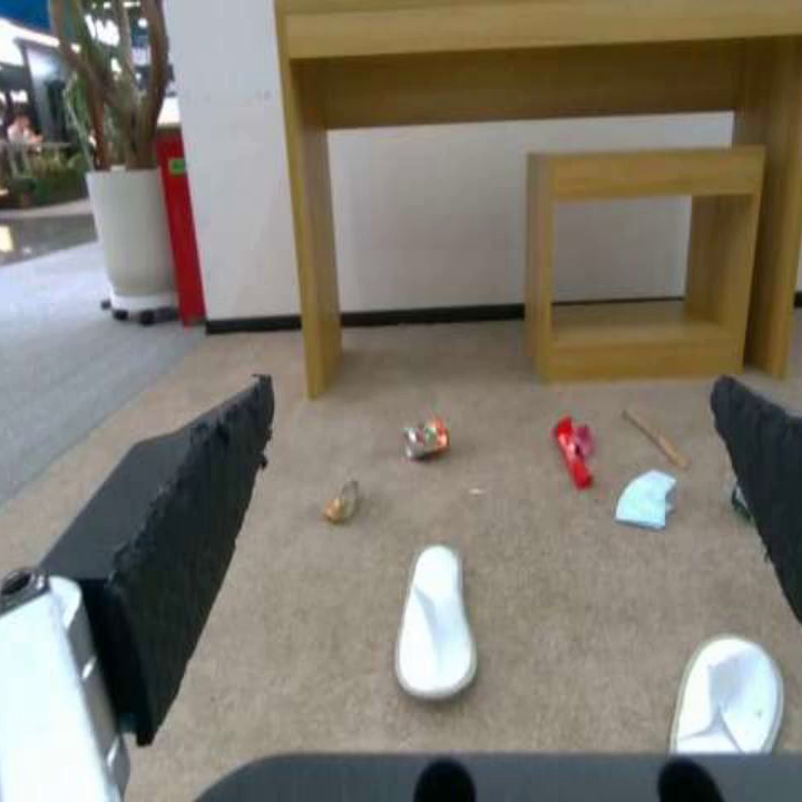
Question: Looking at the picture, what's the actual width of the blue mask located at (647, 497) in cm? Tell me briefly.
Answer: Maybe 9.0 cm.

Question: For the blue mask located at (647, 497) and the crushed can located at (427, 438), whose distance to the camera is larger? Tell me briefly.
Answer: The crushed can.

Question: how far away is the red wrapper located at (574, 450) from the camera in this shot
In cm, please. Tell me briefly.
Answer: Around 115.7 cm.

